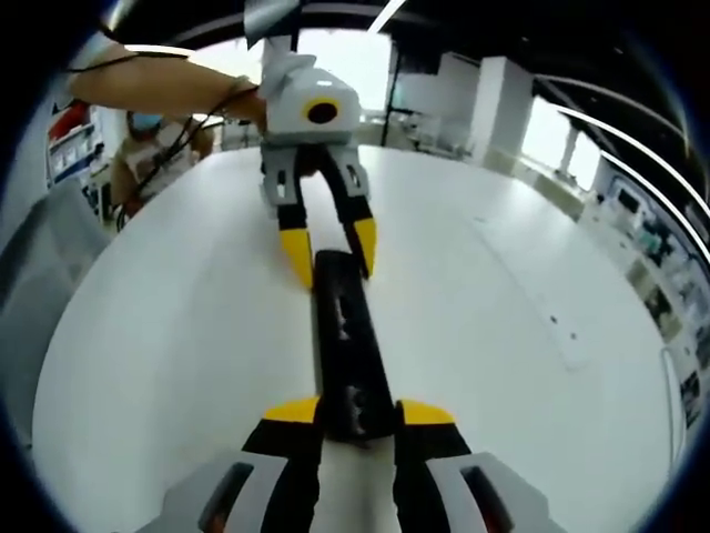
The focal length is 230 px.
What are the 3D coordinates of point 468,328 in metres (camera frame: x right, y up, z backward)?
(0.093, -0.035, -0.176)

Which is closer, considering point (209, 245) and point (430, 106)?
point (209, 245)

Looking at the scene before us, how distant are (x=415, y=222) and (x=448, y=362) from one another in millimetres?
197

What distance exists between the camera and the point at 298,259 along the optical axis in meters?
0.176

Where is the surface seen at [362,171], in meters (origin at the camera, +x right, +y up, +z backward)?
(0.006, 0.104, -0.197)

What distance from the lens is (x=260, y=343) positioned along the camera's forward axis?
14.9 centimetres

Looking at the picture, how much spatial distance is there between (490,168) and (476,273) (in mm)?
3459

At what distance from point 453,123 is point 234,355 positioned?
12.073ft

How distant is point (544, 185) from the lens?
199.5 centimetres

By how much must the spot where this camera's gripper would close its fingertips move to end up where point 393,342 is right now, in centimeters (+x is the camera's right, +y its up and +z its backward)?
(1.5, 1.5, -3.4)

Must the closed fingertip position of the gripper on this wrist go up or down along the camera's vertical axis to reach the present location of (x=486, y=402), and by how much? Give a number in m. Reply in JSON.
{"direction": "down", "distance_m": 0.026}

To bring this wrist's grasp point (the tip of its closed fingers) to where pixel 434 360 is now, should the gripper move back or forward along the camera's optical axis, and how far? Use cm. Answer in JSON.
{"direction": "forward", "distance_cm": 2.6}

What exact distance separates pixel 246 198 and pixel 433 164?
509 mm

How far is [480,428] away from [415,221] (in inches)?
9.92

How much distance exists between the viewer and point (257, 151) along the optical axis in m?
0.551

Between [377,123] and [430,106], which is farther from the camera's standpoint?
[430,106]

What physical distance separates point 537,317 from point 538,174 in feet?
10.179

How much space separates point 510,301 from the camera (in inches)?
8.05

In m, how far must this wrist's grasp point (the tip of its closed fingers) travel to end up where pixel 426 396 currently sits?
0.038

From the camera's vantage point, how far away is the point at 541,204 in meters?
0.546

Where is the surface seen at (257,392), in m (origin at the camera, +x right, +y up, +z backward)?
(-0.060, -0.066, -0.124)

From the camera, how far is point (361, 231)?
0.626 feet

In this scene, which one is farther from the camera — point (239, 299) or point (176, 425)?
point (239, 299)

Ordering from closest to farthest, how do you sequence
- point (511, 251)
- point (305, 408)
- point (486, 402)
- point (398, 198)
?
point (305, 408) < point (486, 402) < point (511, 251) < point (398, 198)

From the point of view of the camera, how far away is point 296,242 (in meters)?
0.174

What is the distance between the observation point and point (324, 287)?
6.79 inches

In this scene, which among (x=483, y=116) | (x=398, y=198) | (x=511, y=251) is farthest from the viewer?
(x=483, y=116)
